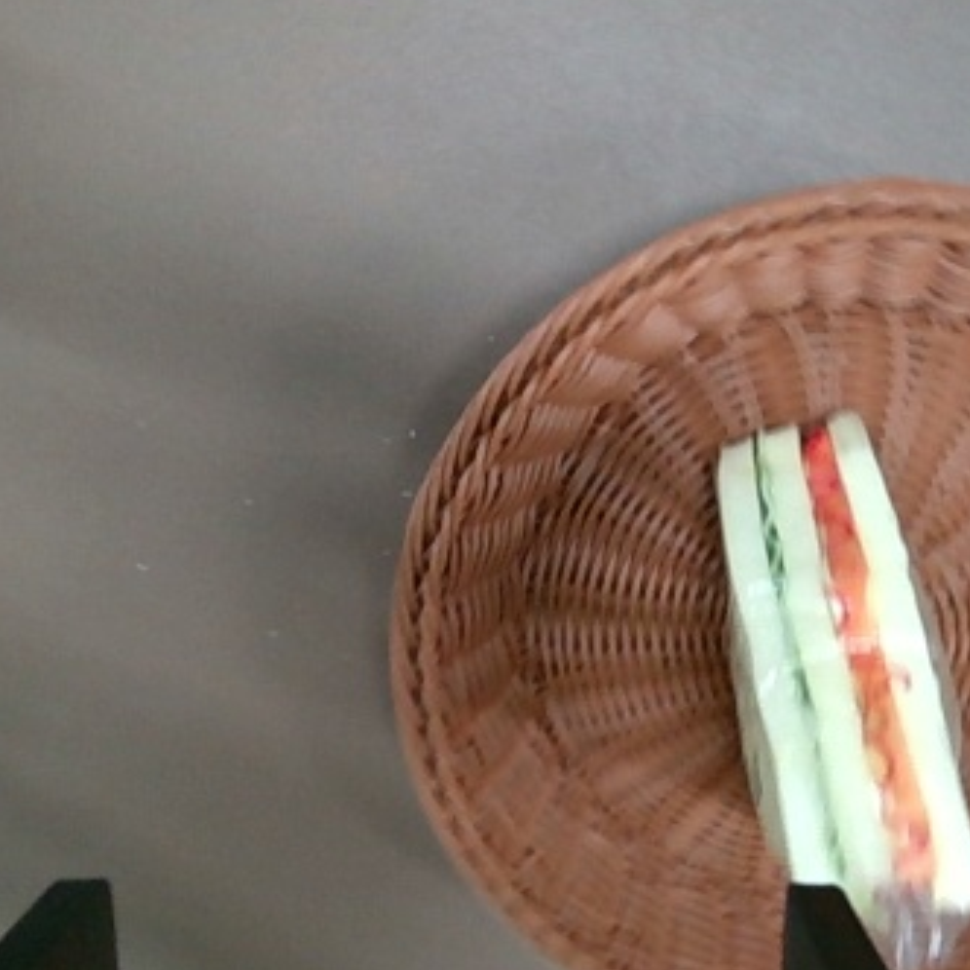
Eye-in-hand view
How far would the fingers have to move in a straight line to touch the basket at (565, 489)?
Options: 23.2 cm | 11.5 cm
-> 23.2 cm
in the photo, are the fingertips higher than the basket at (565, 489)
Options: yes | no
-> no
